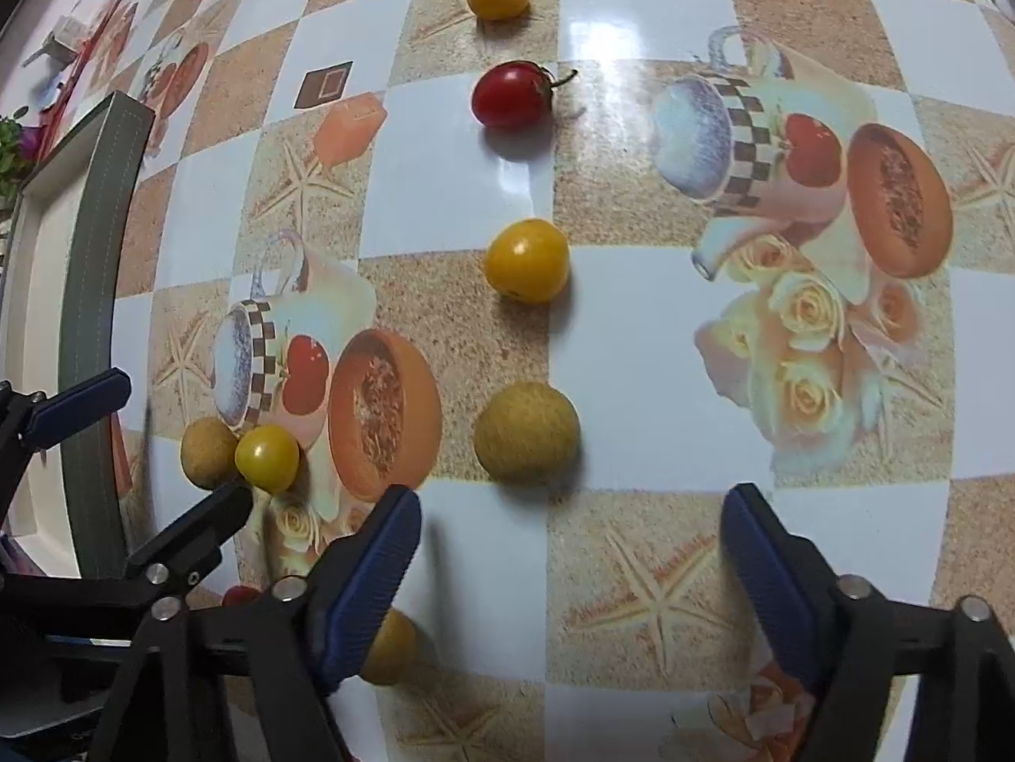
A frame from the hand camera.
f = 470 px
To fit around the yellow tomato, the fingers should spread 21 millimetres.
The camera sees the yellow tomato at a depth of 110 millimetres.
